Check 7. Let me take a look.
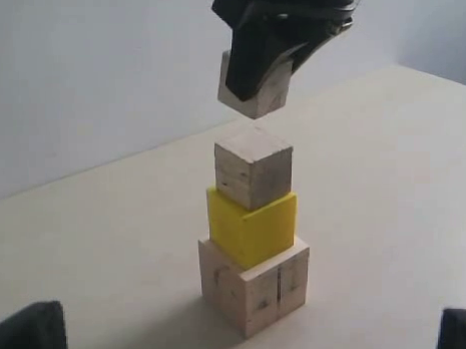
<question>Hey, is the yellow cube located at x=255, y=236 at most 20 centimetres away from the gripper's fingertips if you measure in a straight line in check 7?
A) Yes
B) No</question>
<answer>B) No</answer>
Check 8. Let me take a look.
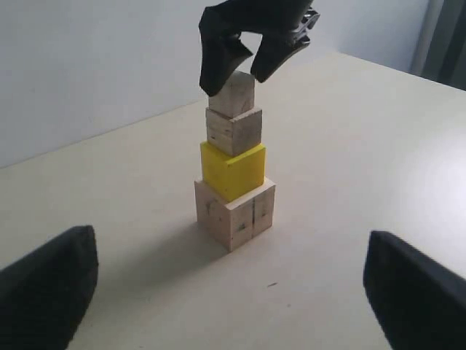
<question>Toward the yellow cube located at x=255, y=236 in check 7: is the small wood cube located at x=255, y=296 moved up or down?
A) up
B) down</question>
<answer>A) up</answer>
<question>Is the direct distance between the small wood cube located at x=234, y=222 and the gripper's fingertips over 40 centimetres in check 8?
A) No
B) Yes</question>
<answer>A) No</answer>
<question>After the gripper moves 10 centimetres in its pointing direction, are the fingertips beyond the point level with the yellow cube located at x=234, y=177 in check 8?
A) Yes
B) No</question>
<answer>B) No</answer>
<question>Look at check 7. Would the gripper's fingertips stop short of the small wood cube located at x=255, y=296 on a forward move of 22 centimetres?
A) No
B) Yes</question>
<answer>B) Yes</answer>
